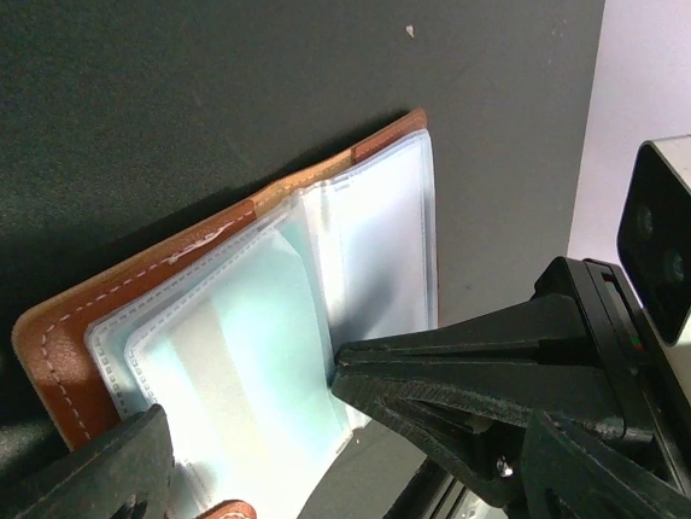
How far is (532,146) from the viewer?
36.3 cm

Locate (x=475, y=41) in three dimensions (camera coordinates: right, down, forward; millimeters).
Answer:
(63, -106, 232)

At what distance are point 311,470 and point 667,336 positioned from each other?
0.11 metres

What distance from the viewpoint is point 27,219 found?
79 mm

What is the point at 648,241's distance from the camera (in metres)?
0.13

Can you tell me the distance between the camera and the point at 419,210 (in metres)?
0.19

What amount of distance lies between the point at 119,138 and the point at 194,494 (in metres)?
0.08

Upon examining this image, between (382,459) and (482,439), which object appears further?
(382,459)

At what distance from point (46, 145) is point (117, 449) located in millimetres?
51

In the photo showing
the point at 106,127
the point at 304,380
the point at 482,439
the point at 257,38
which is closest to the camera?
the point at 106,127

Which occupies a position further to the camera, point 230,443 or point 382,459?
point 382,459

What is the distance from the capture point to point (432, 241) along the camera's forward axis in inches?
8.08

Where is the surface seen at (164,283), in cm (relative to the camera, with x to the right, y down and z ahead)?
(-3.7, 0.5, 9.7)

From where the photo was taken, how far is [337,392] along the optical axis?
0.15 meters

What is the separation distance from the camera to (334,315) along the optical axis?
0.500 feet

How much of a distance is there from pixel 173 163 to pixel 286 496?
10.3 cm

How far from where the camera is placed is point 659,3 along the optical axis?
1.840ft
